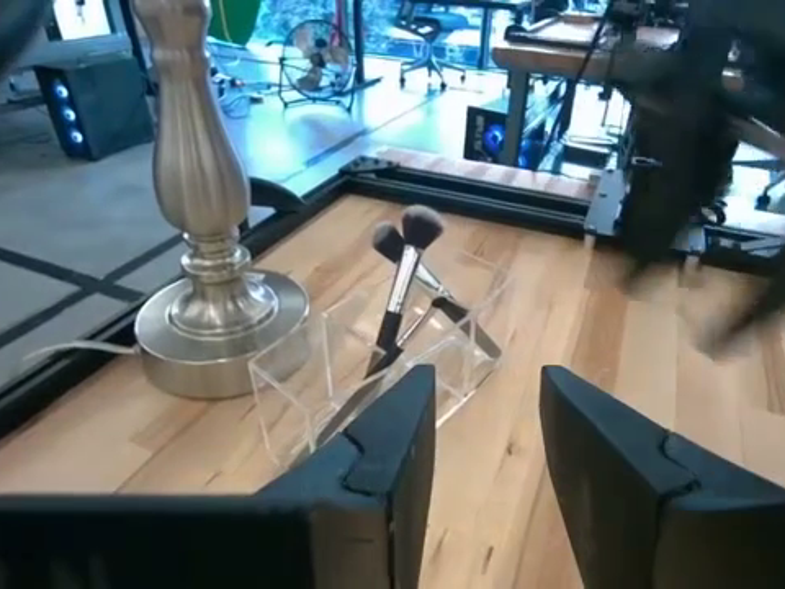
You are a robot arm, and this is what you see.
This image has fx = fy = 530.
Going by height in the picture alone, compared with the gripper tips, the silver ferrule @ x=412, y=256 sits higher.
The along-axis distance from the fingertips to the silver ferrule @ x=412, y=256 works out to 9.5 in.
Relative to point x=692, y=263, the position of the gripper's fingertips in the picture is lower.
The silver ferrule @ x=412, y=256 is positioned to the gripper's left.
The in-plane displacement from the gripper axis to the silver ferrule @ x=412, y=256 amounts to 1.2 in left and 1.5 in down.
